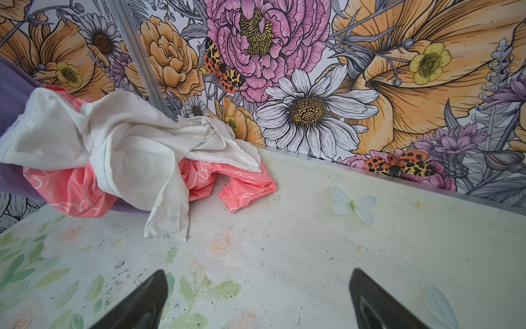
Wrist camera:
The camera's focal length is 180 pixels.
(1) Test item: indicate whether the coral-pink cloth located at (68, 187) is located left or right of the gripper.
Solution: left
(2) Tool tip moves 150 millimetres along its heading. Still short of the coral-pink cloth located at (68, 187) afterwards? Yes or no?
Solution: yes
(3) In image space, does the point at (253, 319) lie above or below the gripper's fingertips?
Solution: below
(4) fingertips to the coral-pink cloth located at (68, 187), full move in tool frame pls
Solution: left by 340 millimetres / down by 83 millimetres / forward by 230 millimetres
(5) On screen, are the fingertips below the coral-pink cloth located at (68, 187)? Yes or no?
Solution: yes
